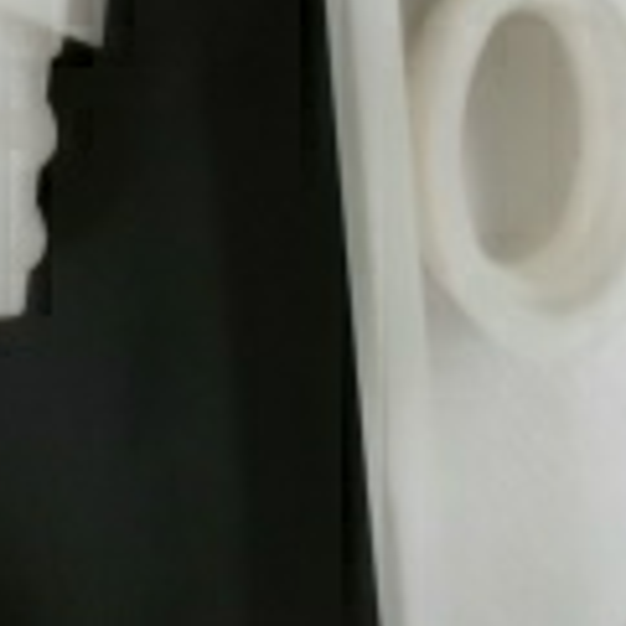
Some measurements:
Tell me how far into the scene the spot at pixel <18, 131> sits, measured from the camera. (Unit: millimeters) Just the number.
113
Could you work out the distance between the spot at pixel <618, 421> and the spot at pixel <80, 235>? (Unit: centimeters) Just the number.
9.2
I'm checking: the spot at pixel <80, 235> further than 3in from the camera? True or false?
true
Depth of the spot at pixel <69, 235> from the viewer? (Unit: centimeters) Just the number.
13.6
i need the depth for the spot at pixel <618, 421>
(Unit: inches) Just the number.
5.7
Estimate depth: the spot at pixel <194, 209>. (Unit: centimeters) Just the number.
13.7
